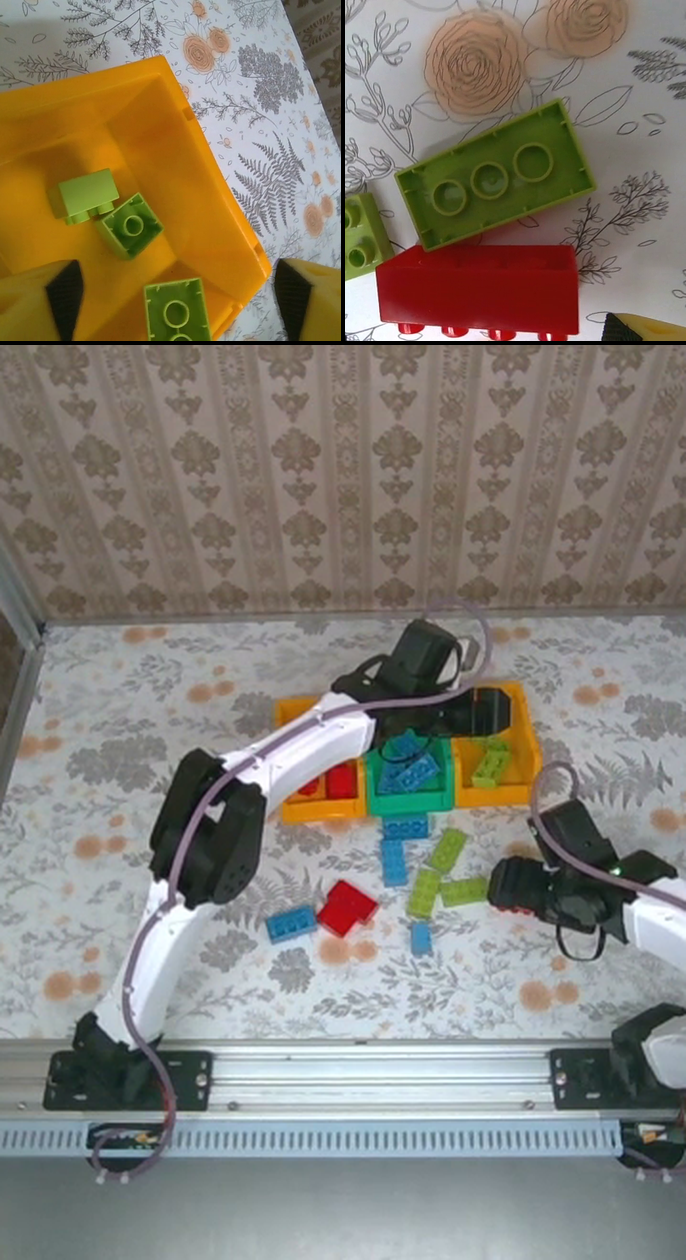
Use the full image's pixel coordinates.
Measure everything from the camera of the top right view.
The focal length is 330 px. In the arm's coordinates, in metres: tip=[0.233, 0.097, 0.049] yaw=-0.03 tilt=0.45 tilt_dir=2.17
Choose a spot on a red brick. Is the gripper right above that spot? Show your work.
Red brick: pixel (481, 290)
Going straight down, the gripper lands at: (481, 319)
Gap right in the picture ≈ 0.001 m
Gap up in the picture ≈ 0.009 m
Picture right, in the arm's axes = (cos(yaw), sin(yaw)) = (cos(-0.03), sin(-0.03)) = (1.000, -0.030)
Picture up, in the arm's axes = (-sin(yaw), cos(yaw)) = (0.030, 1.000)
Move = gap right × picture right + gap up × picture up = 0.001 × (1.000, -0.030) + 0.009 × (0.030, 1.000) = (0.001, 0.009) m
New position = tip + move = (0.233, 0.097) + (0.001, 0.009) = (0.234, 0.106) m
Distance to move = √(0.001² + 0.009²) = 0.009 m
Lined up (within 0.02 m)? 0.009 < 0.02, so yes
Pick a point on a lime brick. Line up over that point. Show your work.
Lime brick: pixel (493, 174)
Going straight down, the gripper lands at: (481, 319)
Gap right in the picture ≈ 0.001 m
Gap up in the picture ≈ 0.044 m
Picture right, in the arm's axes = (cos(yaw), sin(yaw)) = (cos(-0.03), sin(-0.03)) = (1.000, -0.030)
Picture up, in the arm's axes = (-sin(yaw), cos(yaw)) = (0.030, 1.000)
Move = gap right × picture right + gap up × picture up = 0.001 × (1.000, -0.030) + 0.044 × (0.030, 1.000) = (0.002, 0.044) m
New position = tip + move = (0.233, 0.097) + (0.002, 0.044) = (0.235, 0.141) m
Distance to move = √(0.002² + 0.044²) = 0.044 m
Lined up before the move (within 0.02 m)? 0.044 ≥ 0.02, so no
